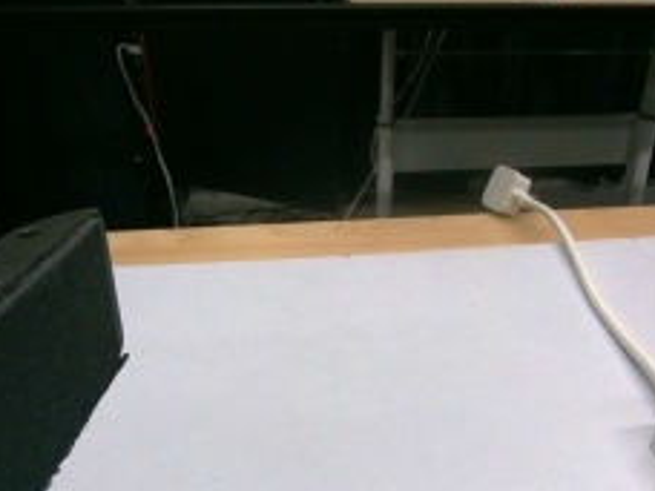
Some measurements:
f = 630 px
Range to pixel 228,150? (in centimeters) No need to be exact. 215 centimeters
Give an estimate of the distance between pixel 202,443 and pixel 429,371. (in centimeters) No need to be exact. 11 centimeters
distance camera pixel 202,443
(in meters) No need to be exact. 0.26 meters
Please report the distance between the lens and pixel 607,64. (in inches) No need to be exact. 82 inches
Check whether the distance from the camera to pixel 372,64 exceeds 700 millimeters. Yes
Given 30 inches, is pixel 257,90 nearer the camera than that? No
